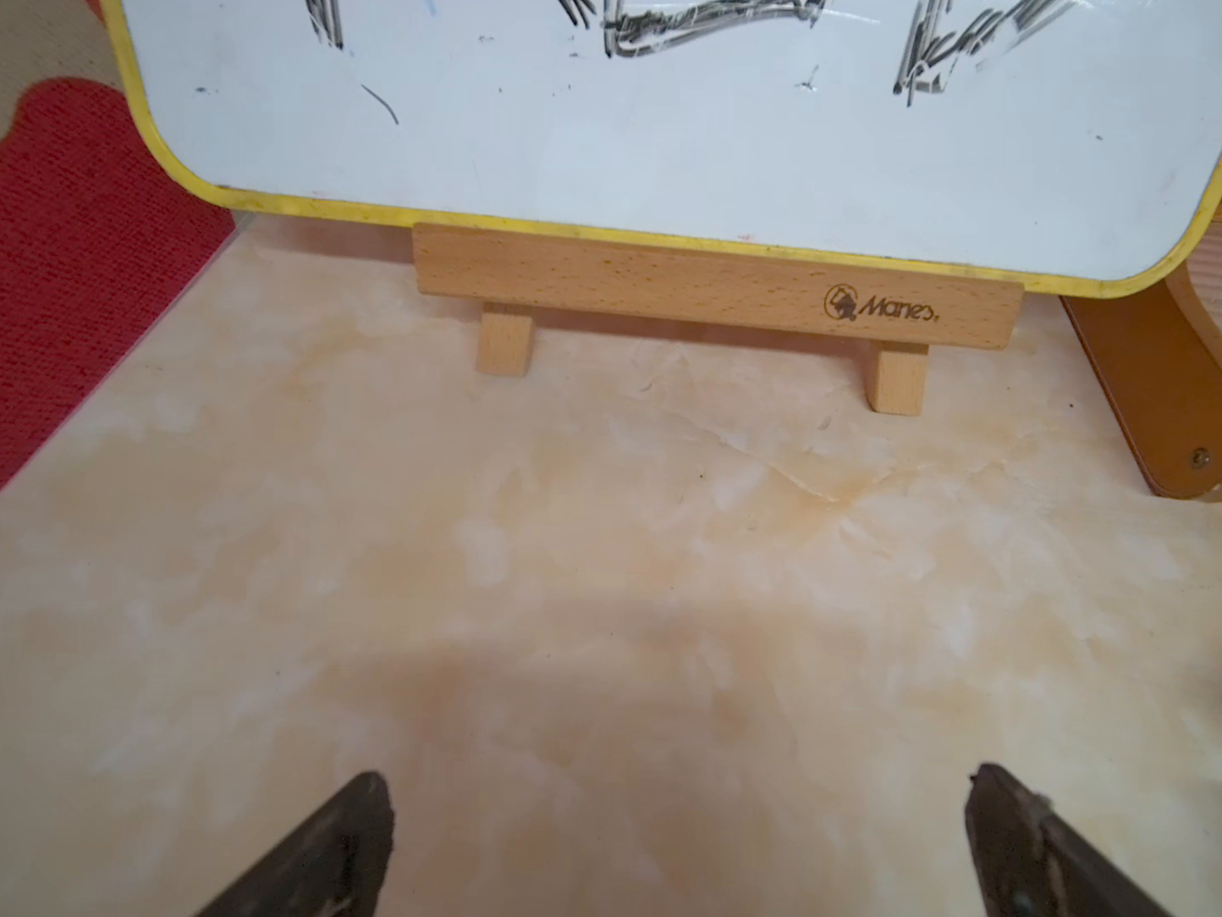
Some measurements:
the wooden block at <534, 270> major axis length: 7.5 in
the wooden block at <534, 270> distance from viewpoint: 7.0 in
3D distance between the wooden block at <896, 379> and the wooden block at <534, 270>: 5.4 in
